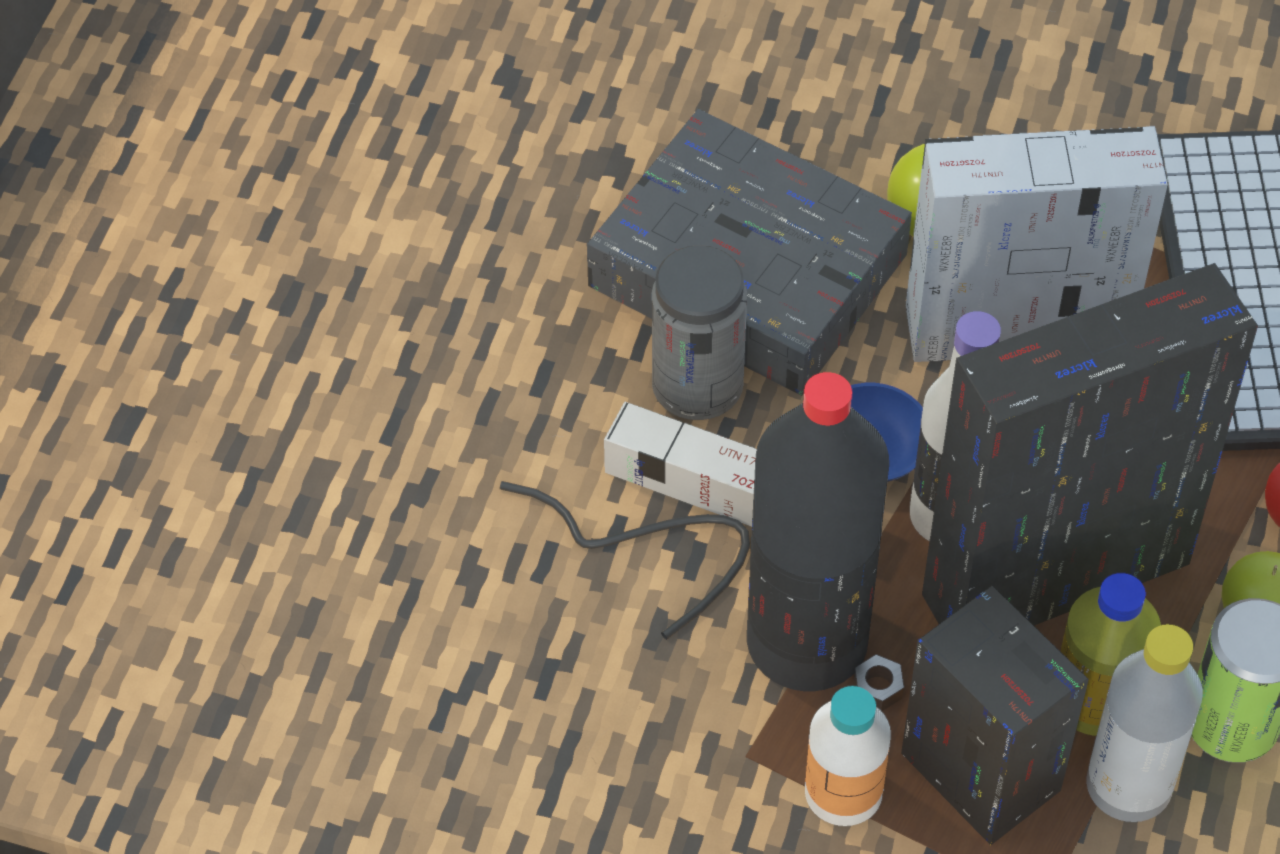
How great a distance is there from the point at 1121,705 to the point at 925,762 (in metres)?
0.167

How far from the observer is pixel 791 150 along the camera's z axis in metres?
2.371

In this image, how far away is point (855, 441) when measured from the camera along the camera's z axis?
6.168 feet

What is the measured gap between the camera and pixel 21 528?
85.47 inches

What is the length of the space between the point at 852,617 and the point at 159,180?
0.712 m

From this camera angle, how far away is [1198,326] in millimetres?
1898

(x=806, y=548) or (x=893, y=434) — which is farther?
(x=893, y=434)

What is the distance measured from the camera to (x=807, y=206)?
7.439 ft

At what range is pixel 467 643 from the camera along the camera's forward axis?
2114 mm

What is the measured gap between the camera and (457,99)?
7.883ft

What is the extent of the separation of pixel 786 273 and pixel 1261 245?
1.246 ft

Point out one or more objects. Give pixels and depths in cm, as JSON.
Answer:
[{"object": "bottle", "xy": [815, 539], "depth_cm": 191.9}]

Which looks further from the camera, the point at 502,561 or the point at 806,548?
the point at 502,561

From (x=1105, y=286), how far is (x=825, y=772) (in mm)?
455

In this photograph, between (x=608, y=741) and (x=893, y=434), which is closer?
(x=608, y=741)

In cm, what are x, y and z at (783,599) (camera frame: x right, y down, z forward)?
(9.8, 11.8, 199.4)

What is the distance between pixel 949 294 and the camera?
2179mm

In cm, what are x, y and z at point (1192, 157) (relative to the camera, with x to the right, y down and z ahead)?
(44.2, -21.5, 234.0)
